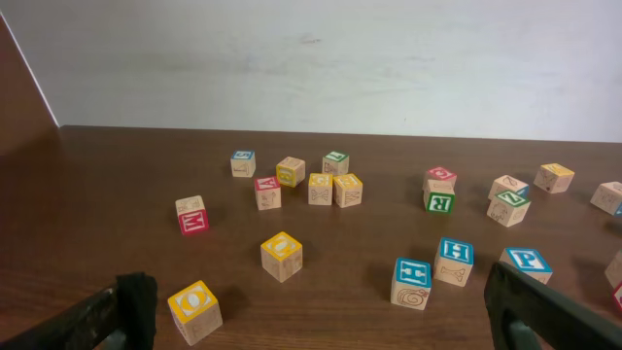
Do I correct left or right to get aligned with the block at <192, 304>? left
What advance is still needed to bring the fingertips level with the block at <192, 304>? 4.2 inches
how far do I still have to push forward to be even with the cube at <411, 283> 5.2 inches
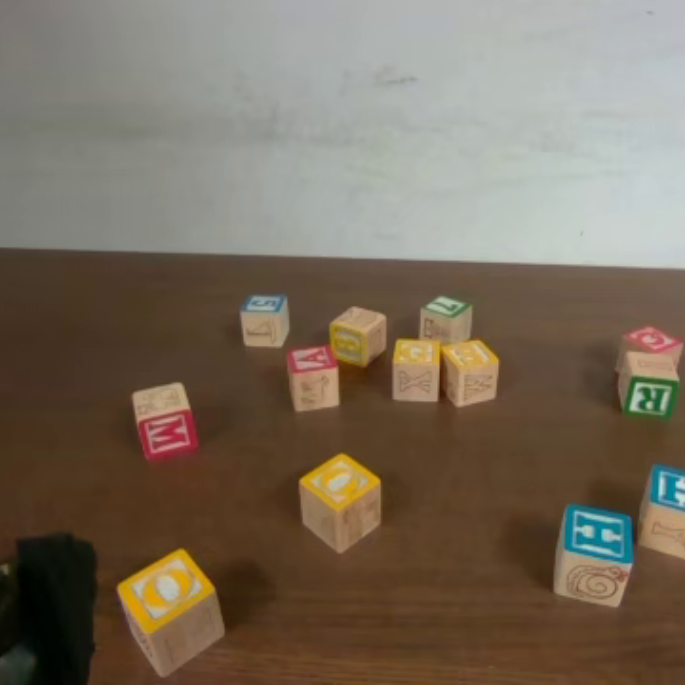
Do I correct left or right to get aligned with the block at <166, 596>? left
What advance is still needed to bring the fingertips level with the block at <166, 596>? 4.2 inches
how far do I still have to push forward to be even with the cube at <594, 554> 5.2 inches
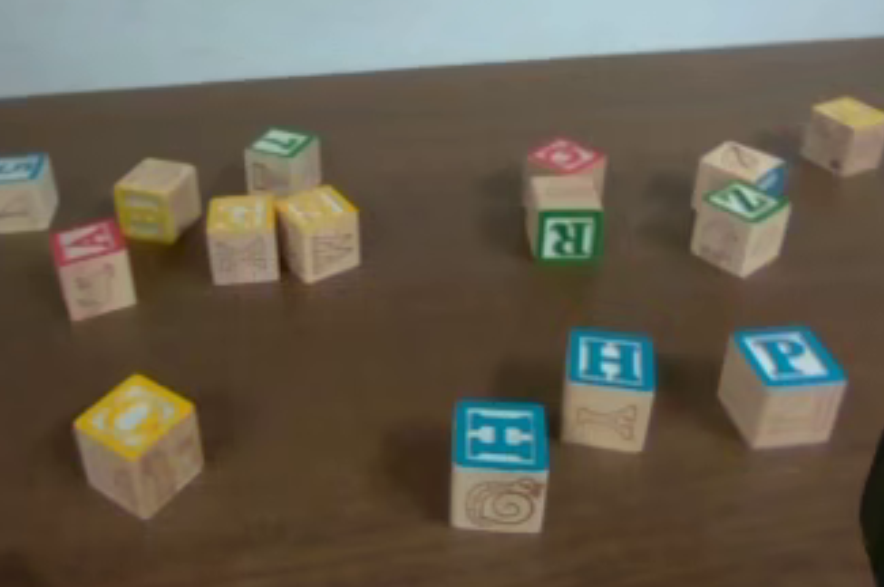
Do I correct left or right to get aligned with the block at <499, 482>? right
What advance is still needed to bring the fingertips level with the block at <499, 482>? 5.4 inches
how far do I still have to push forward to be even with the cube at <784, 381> 6.9 inches
